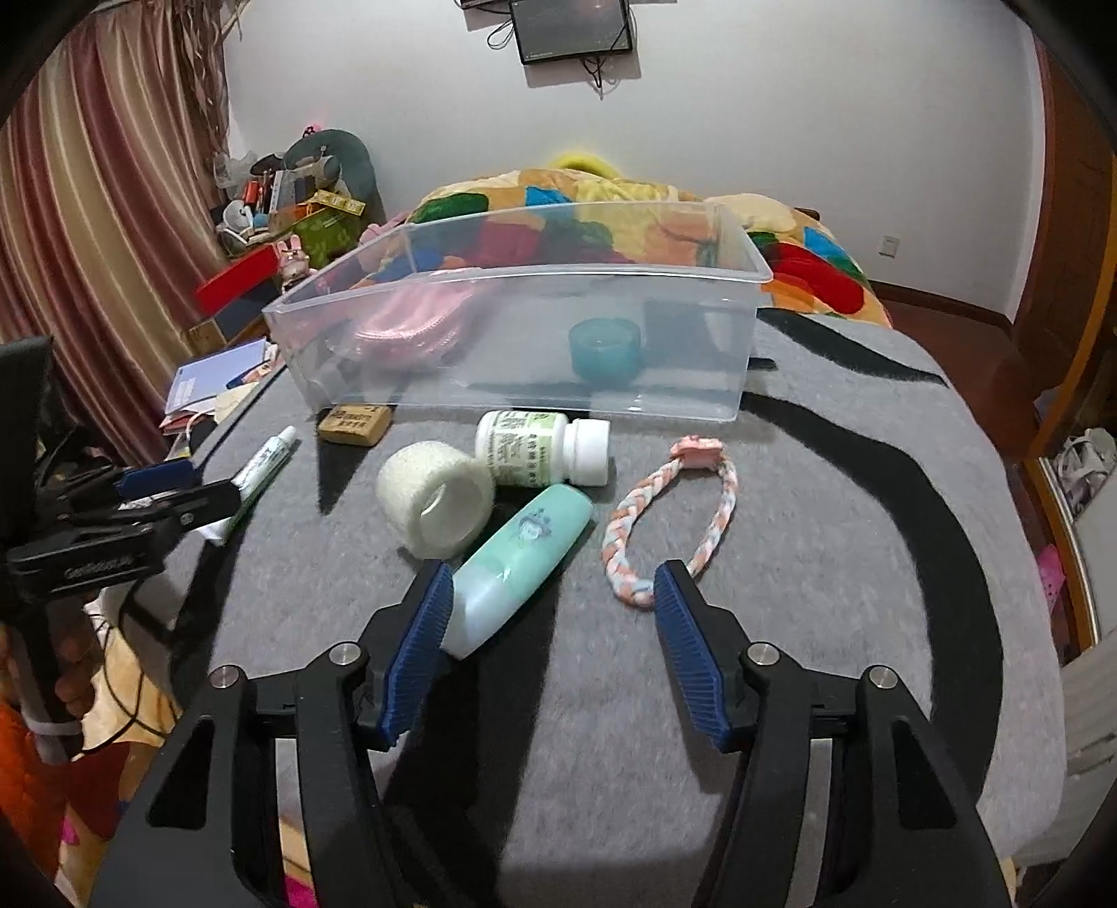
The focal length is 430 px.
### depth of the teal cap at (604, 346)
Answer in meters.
Approximately 0.175 m.

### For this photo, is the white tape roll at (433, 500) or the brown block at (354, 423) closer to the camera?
Should be the white tape roll.

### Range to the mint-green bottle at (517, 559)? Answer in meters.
I'd say 0.135 m.

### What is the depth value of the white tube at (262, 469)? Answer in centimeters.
19.9 cm, roughly.

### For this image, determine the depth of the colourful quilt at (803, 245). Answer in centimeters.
Somewhere near 56.7 cm.

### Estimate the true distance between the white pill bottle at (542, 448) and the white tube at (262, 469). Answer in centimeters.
Roughly 16.0 cm.

